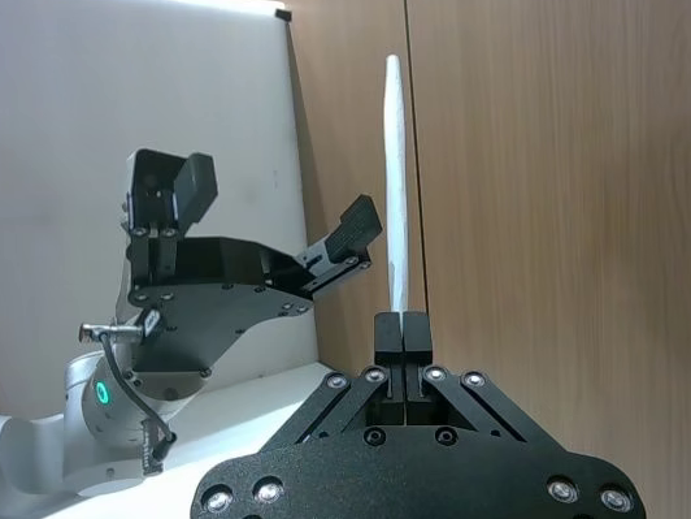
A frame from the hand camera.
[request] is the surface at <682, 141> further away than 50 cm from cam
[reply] No
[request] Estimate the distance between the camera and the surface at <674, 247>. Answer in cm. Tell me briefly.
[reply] Somewhere near 39.6 cm.
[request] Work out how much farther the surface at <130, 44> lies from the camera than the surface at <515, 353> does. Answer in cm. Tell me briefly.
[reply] Something like 20.0 cm.
